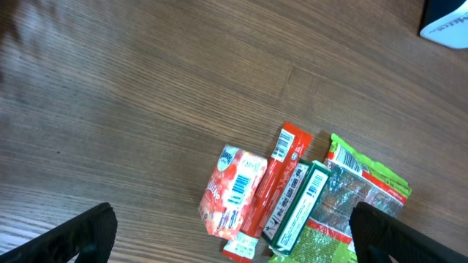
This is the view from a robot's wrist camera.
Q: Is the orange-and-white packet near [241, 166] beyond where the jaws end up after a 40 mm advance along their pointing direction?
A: yes
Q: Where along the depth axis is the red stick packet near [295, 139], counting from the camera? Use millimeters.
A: 253 mm
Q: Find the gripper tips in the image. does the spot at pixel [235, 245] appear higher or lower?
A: lower
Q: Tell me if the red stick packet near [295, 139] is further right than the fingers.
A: yes
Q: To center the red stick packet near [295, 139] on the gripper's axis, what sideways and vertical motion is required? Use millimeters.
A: 65 mm right / 47 mm down
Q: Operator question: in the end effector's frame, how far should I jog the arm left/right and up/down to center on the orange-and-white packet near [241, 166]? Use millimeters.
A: 6 mm right / 37 mm down
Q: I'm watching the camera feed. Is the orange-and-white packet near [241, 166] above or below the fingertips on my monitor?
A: above
